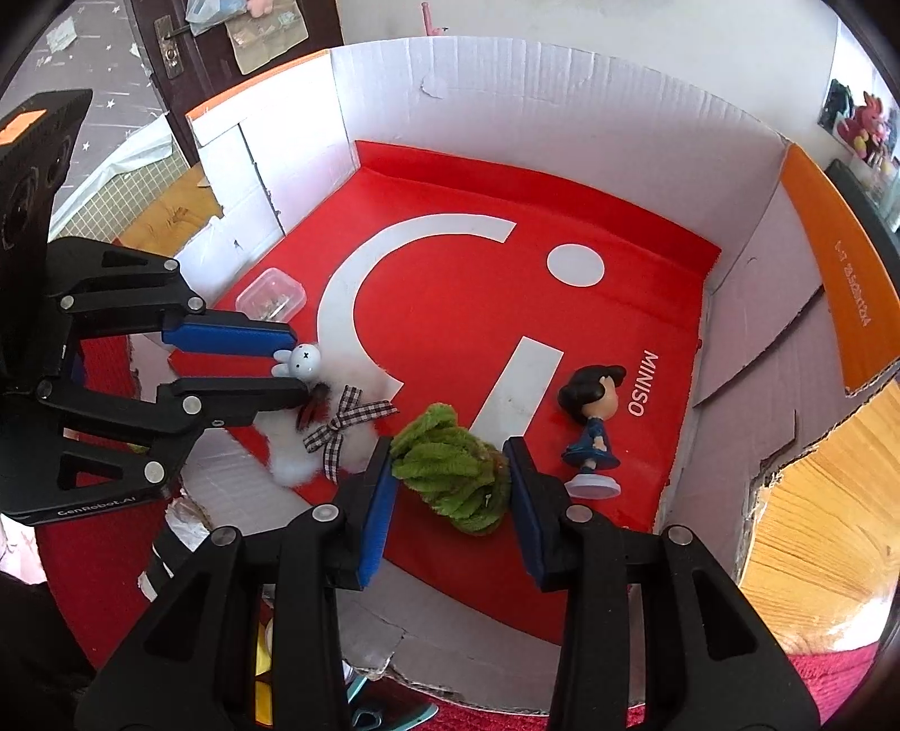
the green fuzzy plush ball span across: 2.5 cm
the small dark-haired figurine vs the green fuzzy plush ball farther: The small dark-haired figurine
